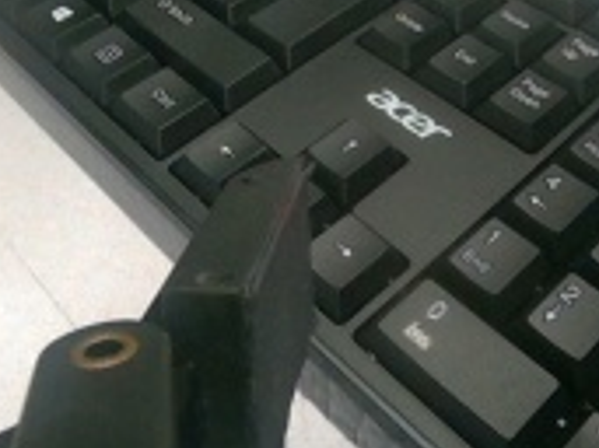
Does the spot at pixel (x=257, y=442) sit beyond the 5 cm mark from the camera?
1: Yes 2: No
1

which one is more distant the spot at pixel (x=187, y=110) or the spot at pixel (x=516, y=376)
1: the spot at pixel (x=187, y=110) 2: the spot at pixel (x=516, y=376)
1

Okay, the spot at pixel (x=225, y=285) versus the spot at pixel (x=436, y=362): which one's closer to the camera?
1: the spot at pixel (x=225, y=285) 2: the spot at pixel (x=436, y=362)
1

